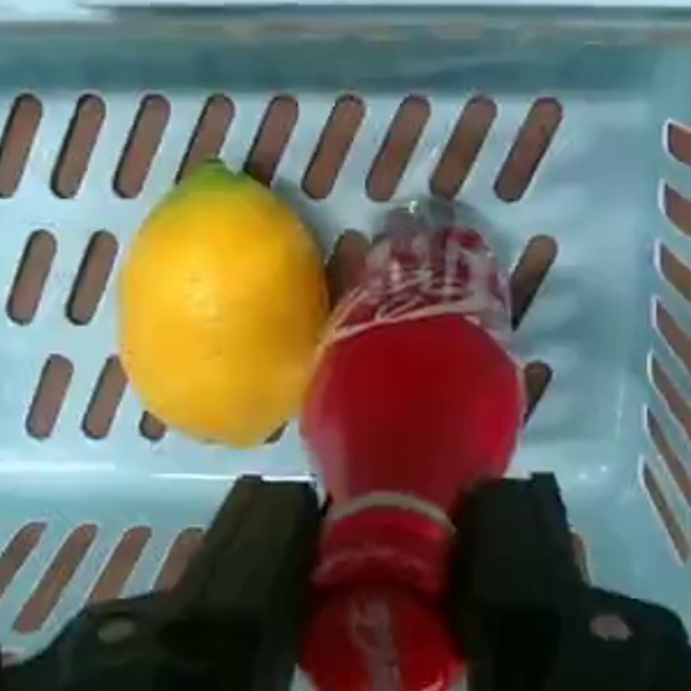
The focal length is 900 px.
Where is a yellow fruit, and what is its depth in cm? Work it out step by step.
Position in the image: (220, 306)
Edges: (166, 423), (279, 198)
Apparent span = sqrt((279 - 166)^2 + (423 - 198)^2) = 252 px
Actual span: about 7.7 cm
Depth = focal length * actual span / apparent span = 900 * 7.7 / 252 = 27.5 cm
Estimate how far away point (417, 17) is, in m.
0.132
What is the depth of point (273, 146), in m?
0.303
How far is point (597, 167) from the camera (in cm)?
29.9
